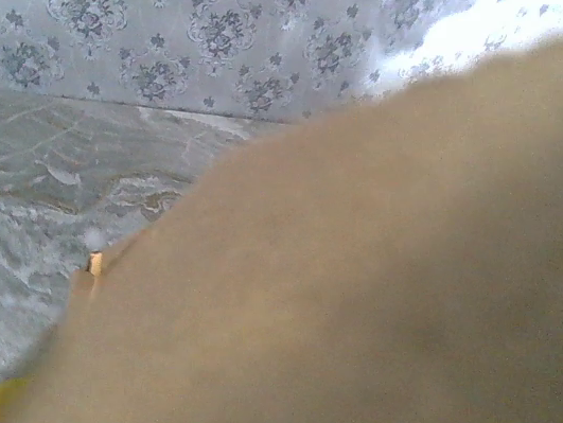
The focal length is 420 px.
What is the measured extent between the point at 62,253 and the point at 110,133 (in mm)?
138

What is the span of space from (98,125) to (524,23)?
45.3cm

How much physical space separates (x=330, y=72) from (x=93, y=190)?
26.7cm

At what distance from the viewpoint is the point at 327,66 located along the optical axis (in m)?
0.44

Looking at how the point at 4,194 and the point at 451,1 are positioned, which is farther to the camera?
the point at 451,1

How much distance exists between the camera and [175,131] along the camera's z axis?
1.418ft

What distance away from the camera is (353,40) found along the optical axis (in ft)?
1.38

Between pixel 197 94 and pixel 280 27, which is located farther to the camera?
pixel 197 94

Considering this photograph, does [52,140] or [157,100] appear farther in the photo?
[157,100]

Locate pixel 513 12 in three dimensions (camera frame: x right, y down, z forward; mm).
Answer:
(239, -205, 421)

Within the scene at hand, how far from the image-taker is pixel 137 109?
435 millimetres

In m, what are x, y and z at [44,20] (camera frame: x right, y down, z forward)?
(-0.204, -0.164, 0.352)

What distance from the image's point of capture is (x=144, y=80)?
1.367ft

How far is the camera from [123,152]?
39.8 cm

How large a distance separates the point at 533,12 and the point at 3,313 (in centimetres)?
55.0

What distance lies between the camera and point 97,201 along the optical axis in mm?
358

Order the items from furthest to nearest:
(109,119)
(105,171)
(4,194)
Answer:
(109,119)
(105,171)
(4,194)

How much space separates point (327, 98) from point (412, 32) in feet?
0.37

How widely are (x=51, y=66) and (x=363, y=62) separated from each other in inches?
12.19

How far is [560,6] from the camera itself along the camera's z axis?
1.392 feet

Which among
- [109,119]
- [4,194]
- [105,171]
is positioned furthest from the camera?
[109,119]

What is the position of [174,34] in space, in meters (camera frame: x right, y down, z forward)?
(-0.099, -0.164, 0.383)

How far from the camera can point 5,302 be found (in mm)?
290
